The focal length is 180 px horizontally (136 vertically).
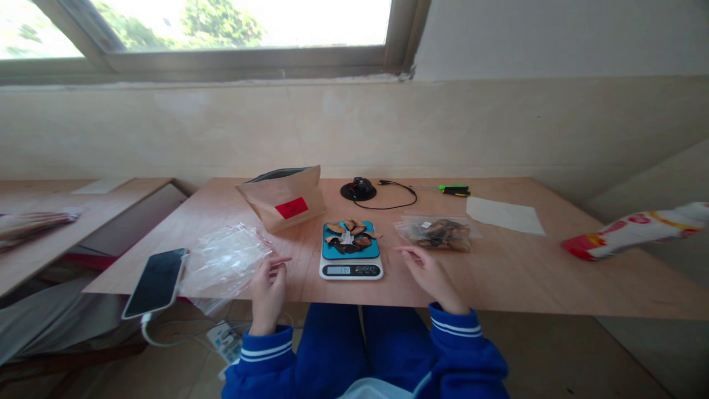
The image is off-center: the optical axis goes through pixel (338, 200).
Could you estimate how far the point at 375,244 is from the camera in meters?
0.403

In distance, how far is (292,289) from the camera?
1.178 ft

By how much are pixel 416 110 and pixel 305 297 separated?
0.662 metres

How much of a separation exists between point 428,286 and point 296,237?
0.317 metres

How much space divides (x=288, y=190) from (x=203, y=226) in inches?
12.98

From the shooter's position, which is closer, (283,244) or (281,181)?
(281,181)

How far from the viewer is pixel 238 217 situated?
54.2cm

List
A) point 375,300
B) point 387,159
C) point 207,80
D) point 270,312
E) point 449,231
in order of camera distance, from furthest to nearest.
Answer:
point 387,159, point 207,80, point 449,231, point 375,300, point 270,312

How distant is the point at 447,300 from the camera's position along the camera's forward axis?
26.3cm

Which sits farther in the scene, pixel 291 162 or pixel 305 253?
pixel 291 162

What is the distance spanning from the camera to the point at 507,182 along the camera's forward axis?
0.672m

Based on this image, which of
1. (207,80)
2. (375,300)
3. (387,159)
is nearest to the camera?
(375,300)

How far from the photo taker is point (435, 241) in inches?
16.13

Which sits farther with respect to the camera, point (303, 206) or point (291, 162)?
point (291, 162)

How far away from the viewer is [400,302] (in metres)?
0.339

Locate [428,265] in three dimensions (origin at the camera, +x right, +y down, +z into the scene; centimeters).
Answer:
(15.4, 14.9, 30.4)

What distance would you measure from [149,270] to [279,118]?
580 millimetres

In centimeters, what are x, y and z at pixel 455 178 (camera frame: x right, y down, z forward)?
(45.7, -11.6, 69.3)

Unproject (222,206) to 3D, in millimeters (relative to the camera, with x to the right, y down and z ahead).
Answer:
(-375, 23, 570)

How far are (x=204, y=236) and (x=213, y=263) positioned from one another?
0.381ft

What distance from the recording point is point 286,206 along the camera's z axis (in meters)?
0.398

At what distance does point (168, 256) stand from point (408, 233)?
564 mm

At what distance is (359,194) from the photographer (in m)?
0.588
